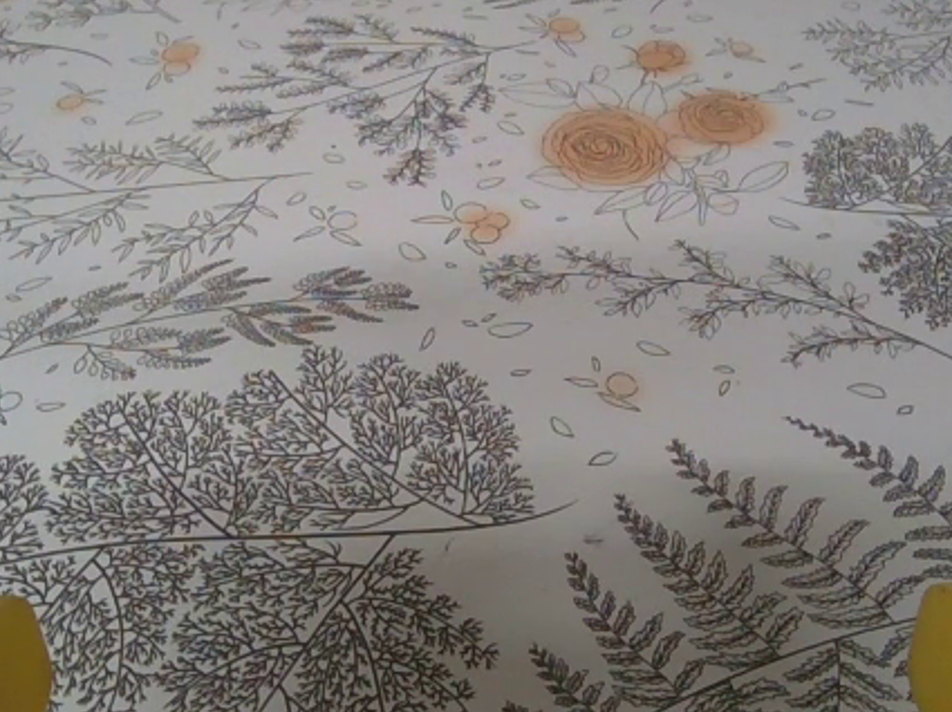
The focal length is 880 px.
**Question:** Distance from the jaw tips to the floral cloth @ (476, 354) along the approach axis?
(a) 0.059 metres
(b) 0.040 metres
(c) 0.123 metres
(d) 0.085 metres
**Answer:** c

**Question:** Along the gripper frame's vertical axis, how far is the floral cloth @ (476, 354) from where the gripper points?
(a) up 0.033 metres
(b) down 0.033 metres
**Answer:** b

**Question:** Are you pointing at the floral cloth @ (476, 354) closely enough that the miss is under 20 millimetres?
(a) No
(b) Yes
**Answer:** a

